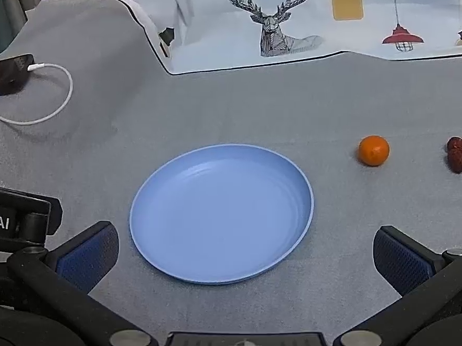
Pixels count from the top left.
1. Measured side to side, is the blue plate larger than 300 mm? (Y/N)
N.
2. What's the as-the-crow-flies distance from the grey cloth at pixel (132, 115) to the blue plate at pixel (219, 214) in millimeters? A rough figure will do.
232
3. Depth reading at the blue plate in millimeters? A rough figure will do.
421
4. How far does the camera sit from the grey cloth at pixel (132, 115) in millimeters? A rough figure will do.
566
